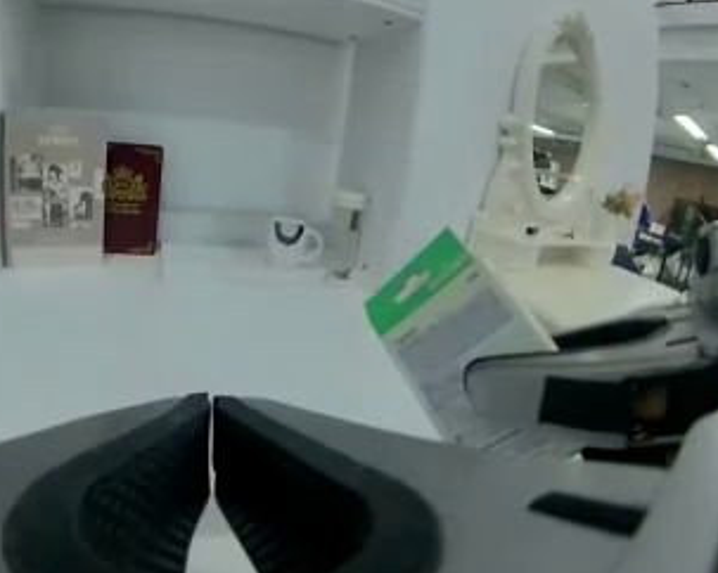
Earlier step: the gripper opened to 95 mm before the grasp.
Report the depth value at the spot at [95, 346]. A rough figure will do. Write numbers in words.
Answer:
thirty-four centimetres
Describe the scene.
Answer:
A white desk with a shelf holds a few upright items at the left and some small things near the back. On the right, a robot gripper holds a flat green and white package in front of a white vanity with an oval mirror. A larger indoor space with ceiling lights is visible in the background.
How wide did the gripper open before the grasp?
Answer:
The gripper opened to 95 mm.
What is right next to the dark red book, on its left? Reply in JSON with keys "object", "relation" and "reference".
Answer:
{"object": "pale book", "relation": "left of", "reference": "dark red book"}
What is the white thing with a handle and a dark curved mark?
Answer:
It is a white mug.
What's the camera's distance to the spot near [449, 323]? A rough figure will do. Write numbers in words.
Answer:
twenty centimetres
